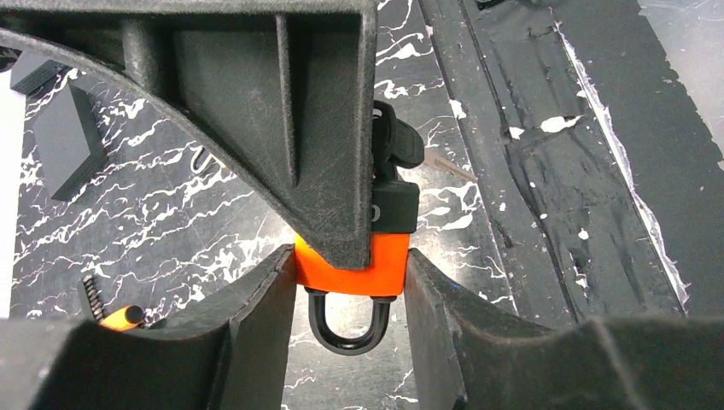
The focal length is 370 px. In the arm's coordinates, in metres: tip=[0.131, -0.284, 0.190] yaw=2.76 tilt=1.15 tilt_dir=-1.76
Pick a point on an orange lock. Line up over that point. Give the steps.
Orange lock: pixel (378, 281)
Spot straight below the gripper: (349, 252)
Error right in the picture ≈ 0.016 m
Error up in the picture ≈ -0.012 m
Picture right, in the arm's axes = (cos(yaw), sin(yaw)) = (cos(2.76), sin(2.76)) = (-0.928, 0.372)
Picture up, in the arm's axes = (-sin(yaw), cos(yaw)) = (-0.372, -0.928)
Move = error right · picture right + error up · picture up = 0.016 · (-0.928, 0.372) + (-0.012) · (-0.372, -0.928) = (-0.010, 0.017) m
Goal = tip + move = (0.131, -0.284) + (-0.010, 0.017) = (0.121, -0.267) m
Distance to move = √((-0.010)² + 0.017²) = 0.01972 m
Lined up already (within 0.02 m)? 0.01972 < 0.02, so yes
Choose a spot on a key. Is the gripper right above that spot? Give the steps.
Key: pixel (433, 161)
Spot straight below the gripper: (349, 252)
Error right in the picture ≈ 0.004 m
Error up in the picture ≈ 0.095 m
Picture right, in the arm's axes = (cos(yaw), sin(yaw)) = (cos(2.76), sin(2.76)) = (-0.928, 0.372)
Picture up, in the arm's axes = (-sin(yaw), cos(yaw)) = (-0.372, -0.928)
Move = error right · picture right + error up · picture up = 0.004 · (-0.928, 0.372) + 0.095 · (-0.372, -0.928) = (-0.039, -0.087) m
Goal = tip + move = (0.131, -0.284) + (-0.039, -0.087) = (0.092, -0.371) m
Distance to move = √((-0.039)² + (-0.087)²) = 0.095 m
Lined up (within 0.02 m)? 0.095 ≥ 0.02, so no
